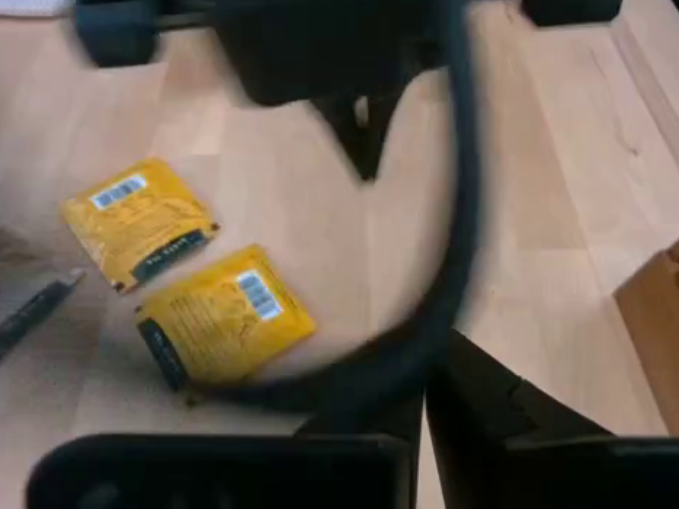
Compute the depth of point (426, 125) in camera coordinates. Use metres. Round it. Around 0.34m
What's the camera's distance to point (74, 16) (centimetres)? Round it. Around 16cm
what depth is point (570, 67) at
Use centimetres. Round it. Around 38cm
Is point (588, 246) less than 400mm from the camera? Yes
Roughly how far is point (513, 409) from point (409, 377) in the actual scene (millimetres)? Around 17mm
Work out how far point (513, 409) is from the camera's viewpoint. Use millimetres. Around 61mm
